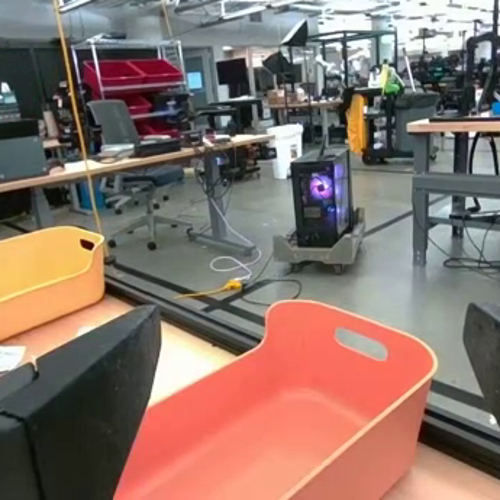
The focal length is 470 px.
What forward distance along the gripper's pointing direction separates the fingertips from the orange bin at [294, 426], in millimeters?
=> 182
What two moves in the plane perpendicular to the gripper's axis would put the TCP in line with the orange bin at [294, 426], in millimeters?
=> 11 right / 195 down
